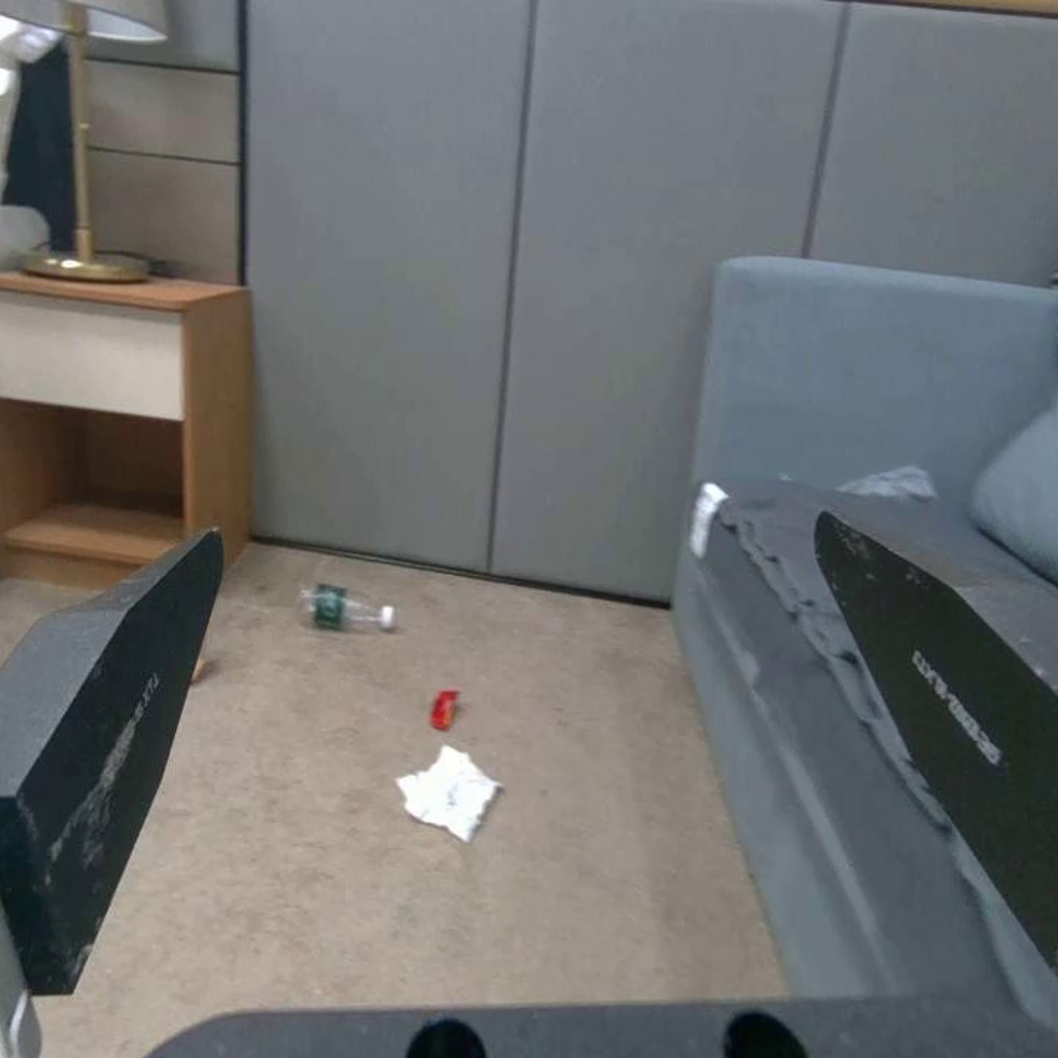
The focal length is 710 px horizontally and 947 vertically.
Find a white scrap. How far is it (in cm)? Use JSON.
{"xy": [445, 795], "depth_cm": 99.4}
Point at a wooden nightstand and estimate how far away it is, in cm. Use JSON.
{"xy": [118, 387], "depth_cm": 128.8}
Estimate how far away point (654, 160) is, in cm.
127.4
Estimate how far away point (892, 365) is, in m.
1.217
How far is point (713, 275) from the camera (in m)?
1.325
